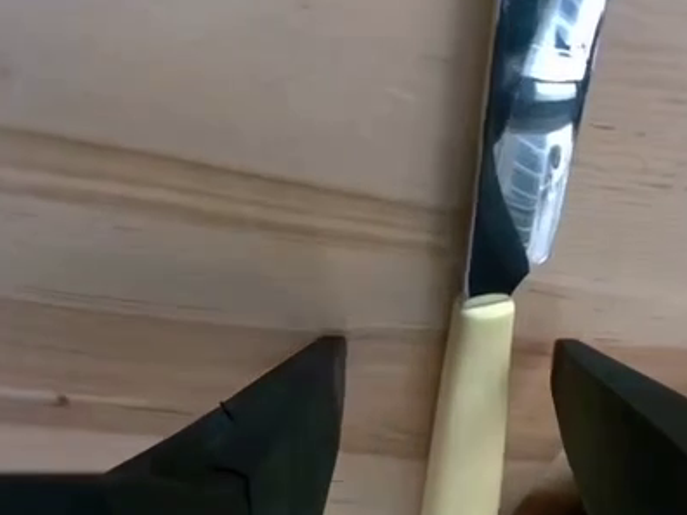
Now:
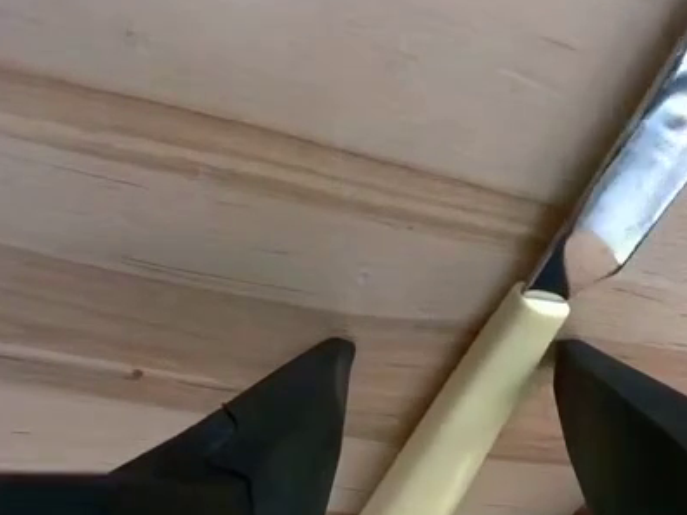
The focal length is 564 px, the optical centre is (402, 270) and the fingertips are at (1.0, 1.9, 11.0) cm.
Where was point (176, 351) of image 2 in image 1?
[102, 376]
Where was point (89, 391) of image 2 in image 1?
[12, 420]
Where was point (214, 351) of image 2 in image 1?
[145, 373]
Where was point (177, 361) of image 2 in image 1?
[105, 386]
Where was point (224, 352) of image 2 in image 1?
[157, 374]
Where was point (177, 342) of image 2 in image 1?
[102, 366]
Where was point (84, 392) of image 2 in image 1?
[7, 422]
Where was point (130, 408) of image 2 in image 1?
[66, 434]
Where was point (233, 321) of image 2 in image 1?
[157, 341]
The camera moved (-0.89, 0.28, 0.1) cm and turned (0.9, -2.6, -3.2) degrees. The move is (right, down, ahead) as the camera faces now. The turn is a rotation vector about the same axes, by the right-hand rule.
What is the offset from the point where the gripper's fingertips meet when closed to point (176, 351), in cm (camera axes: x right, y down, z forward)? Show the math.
Same point in image 1: (102, 376)
Lens distortion: small
With the camera's turn undone = (102, 376) rotated by (-0.9, 2.6, 3.2) degrees = (128, 367)
Parallax in x = 128 - 176 = -48 px
Pixels from centre = 128 - 402 = -274 px
Depth = (focal length * move right - pixels from centre * move ahead) / parallax = (564 * (-0.89) - (-274) * 0.1) / (-48) = (-501.96 - (-27.4)) / (-48) = -474.56 / (-48) = 9.9 cm
Right of the camera = (x - centre x) * depth / focal length = (176 - 402) * 9.9 / 564 = -4.0 cm
Down from the camera = (y - centre y) * depth / focal length = (351 - 270) * 9.9 / 564 = 1.4 cm
From the fingertips = (right, down, depth) - fingertips = (-4.0, 1.4, 9.9) - (1.0, 1.9, 11.0) = (-5.0, -0.5, -1.1) cm
Between the fingers? no
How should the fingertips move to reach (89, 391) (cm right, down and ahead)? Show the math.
Same point in image 1: (12, 420)
Lens distortion: small
With the camera's turn undone = (12, 420) rotated by (-0.9, 2.6, 3.2) degrees = (40, 404)
Parallax in x = 40 - 89 = -49 px
Pixels from centre = 40 - 402 = -362 px
Depth = (focal length * move right - pixels from centre * move ahead) / parallax = (564 * (-0.89) - (-362) * 0.1) / (-49) = (-501.96 - (-36.2)) / (-49) = -465.76 / (-49) = 9.5 cm
Right of the camera = (x - centre x) * depth / focal length = (89 - 402) * 9.5 / 564 = -5.3 cm
Down from the camera = (y - centre y) * depth / focal length = (391 - 270) * 9.5 / 564 = 2.0 cm
From the fingertips = (right, down, depth) - fingertips = (-5.3, 2.0, 9.5) - (1.0, 1.9, 11.0) = (-6.3, 0.1, -1.5) cm
Between the fingers? no
